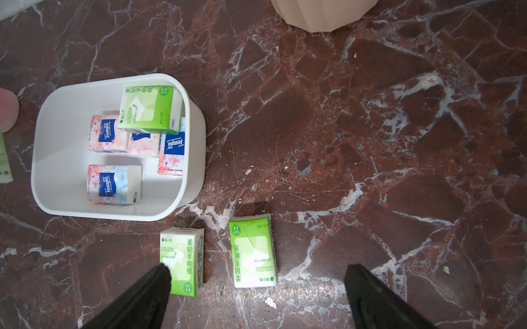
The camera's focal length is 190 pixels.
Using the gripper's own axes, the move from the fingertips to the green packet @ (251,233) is 0.008 m to the left, 0.078 m down and 0.100 m forward.
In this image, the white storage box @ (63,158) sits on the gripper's left.
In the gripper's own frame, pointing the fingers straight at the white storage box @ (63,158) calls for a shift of 0.302 m to the left and 0.030 m down.
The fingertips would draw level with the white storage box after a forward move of 0.195 m.
